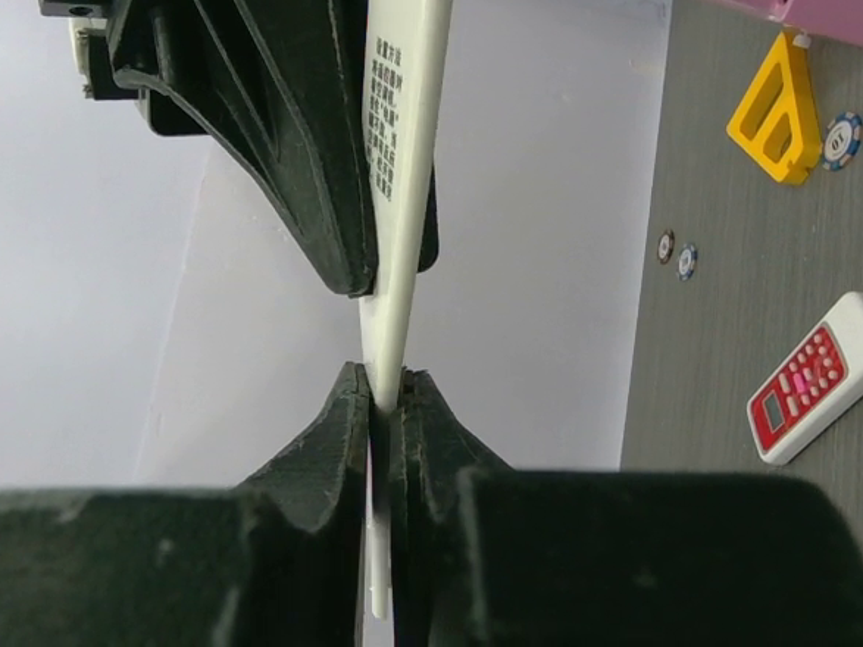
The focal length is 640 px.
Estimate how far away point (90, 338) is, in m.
0.793
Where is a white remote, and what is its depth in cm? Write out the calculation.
Location: (847, 353)
Edge pixels: (794, 351), (846, 409)
Size in pixels = sqrt((846 - 794)^2 + (409 - 351)^2) = 78 px
Physical size: about 4.9 cm
Depth = focal length * physical size / size in pixels = 640 * 4.9 / 78 = 40.2 cm
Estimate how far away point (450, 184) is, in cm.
84.5
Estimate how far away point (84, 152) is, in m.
0.822
